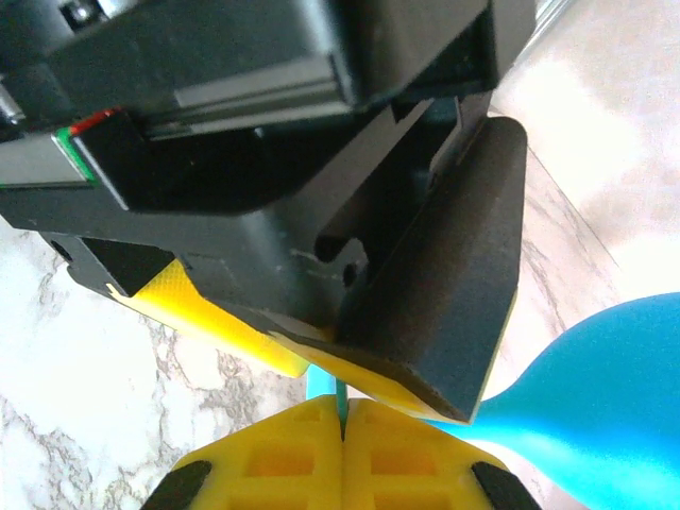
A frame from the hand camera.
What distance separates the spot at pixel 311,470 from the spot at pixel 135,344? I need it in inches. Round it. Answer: 8 in
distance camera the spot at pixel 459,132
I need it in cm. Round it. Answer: 7 cm
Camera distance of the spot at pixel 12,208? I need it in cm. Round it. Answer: 7 cm
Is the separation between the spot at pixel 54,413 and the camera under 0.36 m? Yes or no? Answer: yes
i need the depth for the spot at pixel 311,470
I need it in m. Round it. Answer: 0.06 m
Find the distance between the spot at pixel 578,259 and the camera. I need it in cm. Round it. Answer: 56 cm
